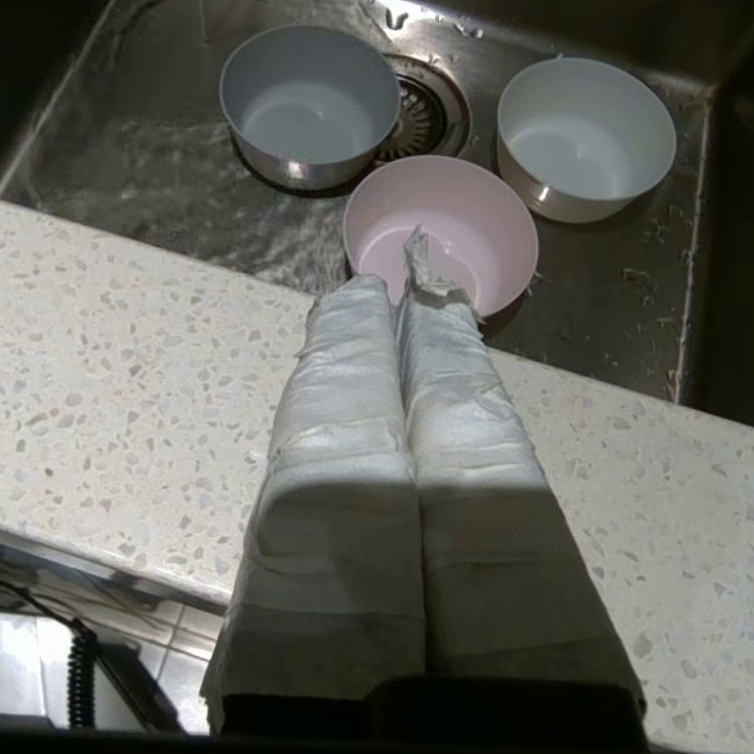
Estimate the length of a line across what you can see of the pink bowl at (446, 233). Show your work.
True size: about 12.7 cm
Opposite edges: (343, 219), (537, 247)
Apparent size = sqrt((537 - 343)^2 + (247 - 219)^2) = 196 px
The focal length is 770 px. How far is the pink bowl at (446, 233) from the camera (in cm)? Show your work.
Depth = focal length * true size / apparent size = 770 * 12.7 / 196 = 49.9 cm
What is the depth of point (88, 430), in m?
0.214
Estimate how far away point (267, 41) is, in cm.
54.7
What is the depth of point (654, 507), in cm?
21.7
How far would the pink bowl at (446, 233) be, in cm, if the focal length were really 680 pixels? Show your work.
Depth = focal length * true size / apparent size = 680 * 12.7 / 196 = 44.1 cm
